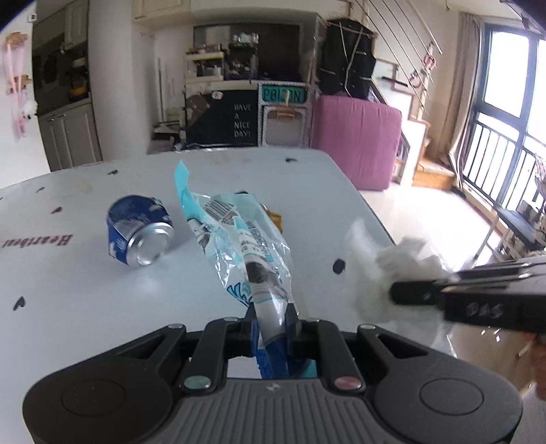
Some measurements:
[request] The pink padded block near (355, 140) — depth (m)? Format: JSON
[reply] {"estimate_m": 1.782}
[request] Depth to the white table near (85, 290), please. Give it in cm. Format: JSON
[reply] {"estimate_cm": 23.7}
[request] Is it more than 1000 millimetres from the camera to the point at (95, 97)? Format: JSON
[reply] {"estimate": true}
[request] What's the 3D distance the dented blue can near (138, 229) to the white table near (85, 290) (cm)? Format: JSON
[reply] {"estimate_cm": 10.4}
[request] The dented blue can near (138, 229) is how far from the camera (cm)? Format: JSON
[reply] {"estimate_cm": 24.6}
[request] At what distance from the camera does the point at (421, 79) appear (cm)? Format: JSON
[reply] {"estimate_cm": 158.6}
